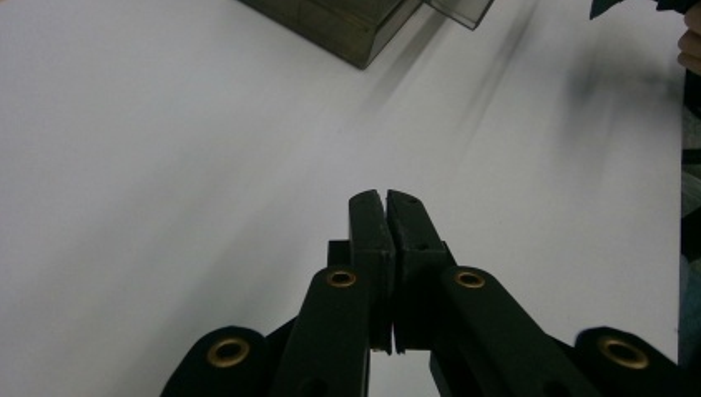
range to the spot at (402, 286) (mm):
81
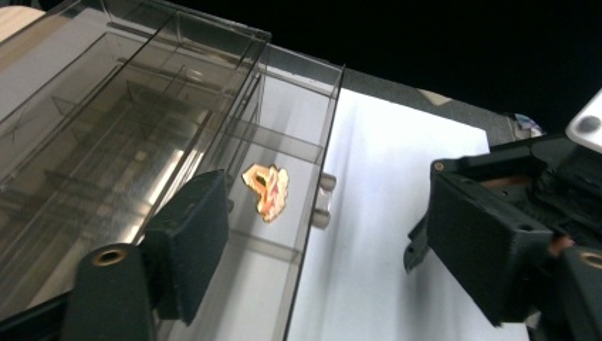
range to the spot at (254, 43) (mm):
218
